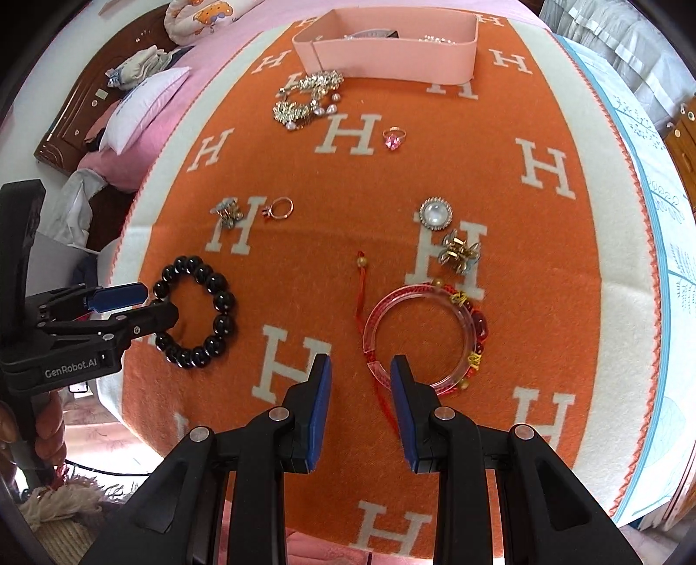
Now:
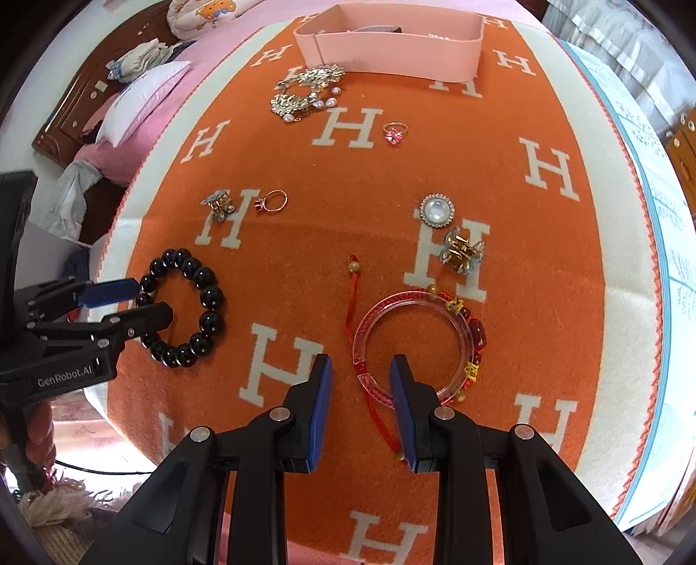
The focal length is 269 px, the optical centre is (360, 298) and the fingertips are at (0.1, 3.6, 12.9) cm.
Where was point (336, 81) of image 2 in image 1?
[335, 88]
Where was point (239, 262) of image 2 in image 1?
[249, 268]
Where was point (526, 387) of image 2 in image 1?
[524, 381]
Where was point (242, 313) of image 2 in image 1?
[253, 315]
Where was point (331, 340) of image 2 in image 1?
[339, 339]
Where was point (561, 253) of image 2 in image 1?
[557, 251]
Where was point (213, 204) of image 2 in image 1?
[221, 212]
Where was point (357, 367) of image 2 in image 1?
[367, 356]
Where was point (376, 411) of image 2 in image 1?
[384, 399]
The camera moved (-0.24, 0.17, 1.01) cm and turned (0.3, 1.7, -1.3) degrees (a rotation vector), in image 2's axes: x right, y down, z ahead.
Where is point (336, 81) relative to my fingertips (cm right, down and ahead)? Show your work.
Same point in image 1: (335, 88)
Lens distortion: too large to triangulate
Estimated depth: about 19.3 cm
Right of the camera: about -2.3 cm
Down from the camera: about -20.8 cm
Offset = (right, down, depth) - fingertips = (-2.3, -20.8, 19.3) - (0.1, 3.6, 12.9) = (-2.4, -24.4, 6.4) cm
Between the fingers? no
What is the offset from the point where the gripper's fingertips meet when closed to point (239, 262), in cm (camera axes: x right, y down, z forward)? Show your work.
Same point in image 1: (249, 268)
Lens distortion: small
Corrected for the turn = (249, 268) rotated by (-0.3, -1.7, 1.3) degrees = (240, 266)
Shift in y = 266 - 262 = 4 px, too small to triangulate
Estimated depth: about 17.7 cm
Right of the camera: about -8.7 cm
Down from the camera: about -2.6 cm
Offset = (right, down, depth) - fingertips = (-8.7, -2.6, 17.7) - (0.1, 3.6, 12.9) = (-8.8, -6.2, 4.8) cm
Between the fingers? no
